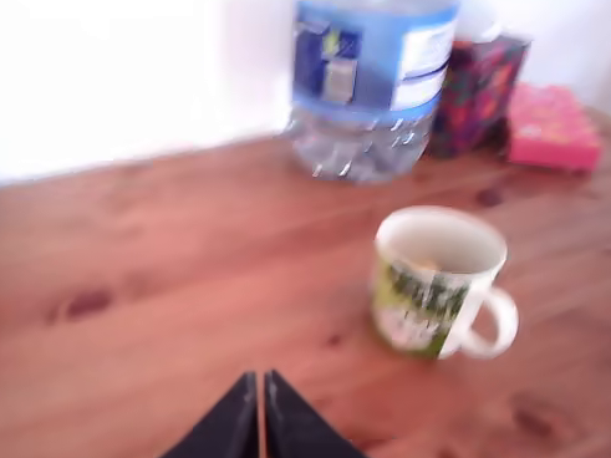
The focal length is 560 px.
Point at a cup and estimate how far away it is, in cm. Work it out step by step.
Pixel: (441, 257)
Edges: (444, 208), (444, 356)
Span in the image = 356 - 208 = 148 px
Real span ≈ 10.7 cm
Distance from the camera = focal length * real span / span in the image = 560 * 10.7 / 148 = 40.5 cm
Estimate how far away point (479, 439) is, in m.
0.35
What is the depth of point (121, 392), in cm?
37.7
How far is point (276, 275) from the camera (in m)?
0.47
